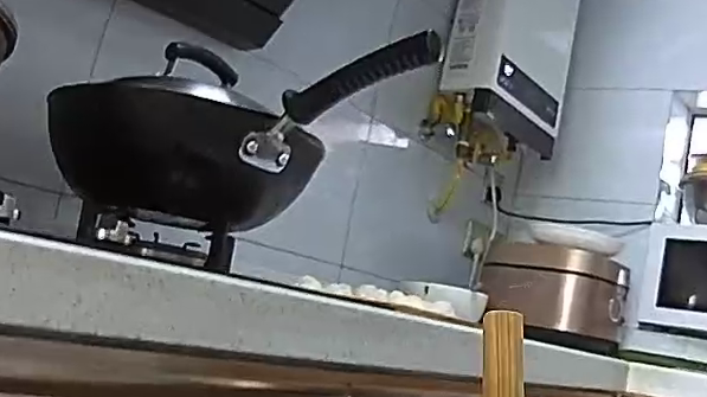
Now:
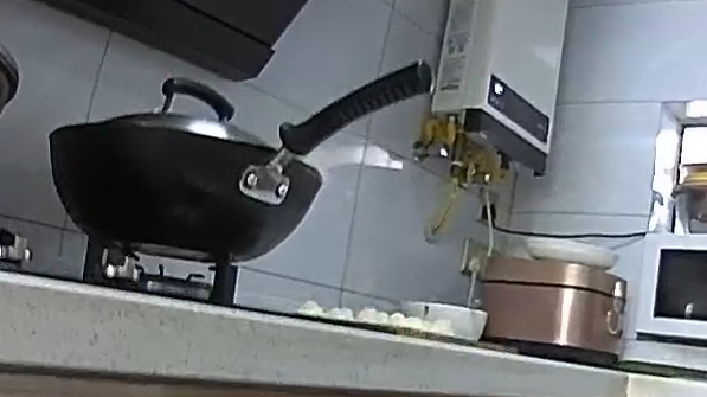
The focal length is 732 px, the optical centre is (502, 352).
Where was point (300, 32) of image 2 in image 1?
[308, 4]
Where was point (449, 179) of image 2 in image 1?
[454, 159]
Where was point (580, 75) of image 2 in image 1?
[591, 60]
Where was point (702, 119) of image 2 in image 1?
out of view
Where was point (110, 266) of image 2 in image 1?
[103, 229]
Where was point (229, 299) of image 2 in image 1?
[224, 268]
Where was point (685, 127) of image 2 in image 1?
[695, 117]
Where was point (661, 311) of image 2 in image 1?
[664, 301]
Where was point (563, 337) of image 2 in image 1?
[563, 322]
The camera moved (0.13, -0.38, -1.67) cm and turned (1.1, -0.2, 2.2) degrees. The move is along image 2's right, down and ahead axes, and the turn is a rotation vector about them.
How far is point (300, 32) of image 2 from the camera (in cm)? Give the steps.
Match in image 1: (308, 4)
Lens distortion: too large to triangulate
Estimated depth ~ 117.3 cm
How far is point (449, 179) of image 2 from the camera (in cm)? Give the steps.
Match in image 1: (454, 159)
Lens distortion: small
Without the rotation = (454, 159) rotated by (-1.1, 0.2, -2.2) degrees = (450, 176)
Disparity in y = 176 - 179 = -3 px, too small to triangulate
Estimated depth ~ 161.1 cm
